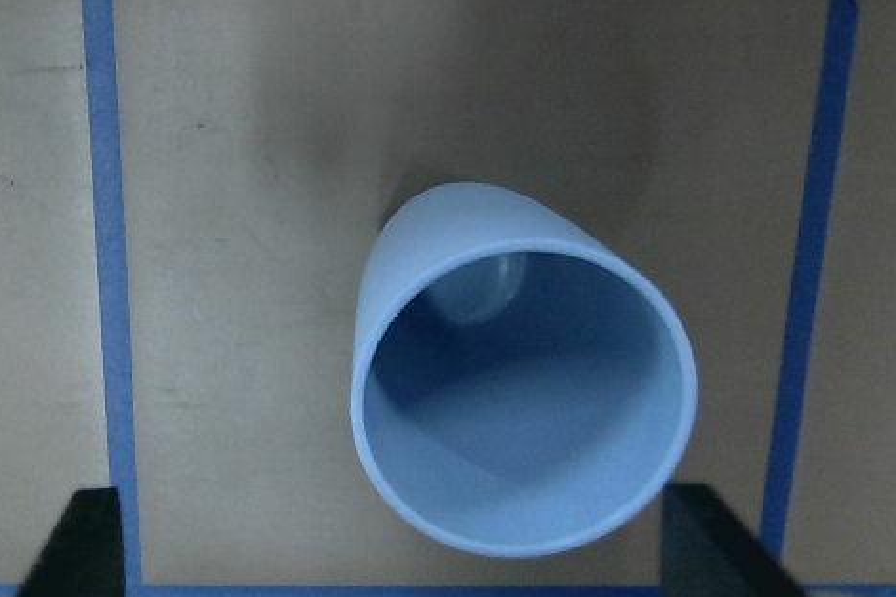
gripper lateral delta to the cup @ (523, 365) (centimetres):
right: 4.9
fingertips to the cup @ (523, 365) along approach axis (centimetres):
11.5
